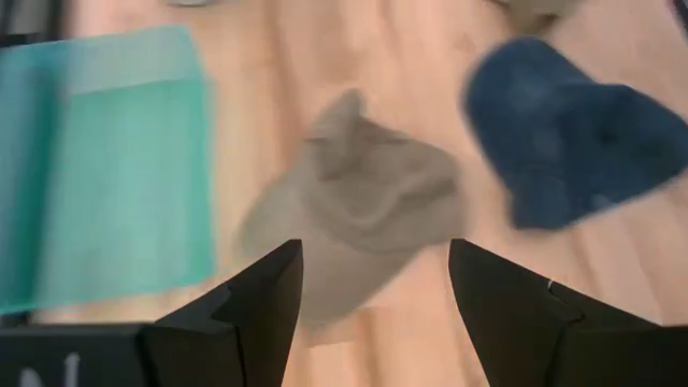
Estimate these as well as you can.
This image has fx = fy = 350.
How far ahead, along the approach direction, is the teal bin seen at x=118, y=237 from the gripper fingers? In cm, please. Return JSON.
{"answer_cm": 20.5}
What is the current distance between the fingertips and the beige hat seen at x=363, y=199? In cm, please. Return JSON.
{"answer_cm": 20.8}
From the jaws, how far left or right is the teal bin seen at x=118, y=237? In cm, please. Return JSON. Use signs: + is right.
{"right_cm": -23.3}
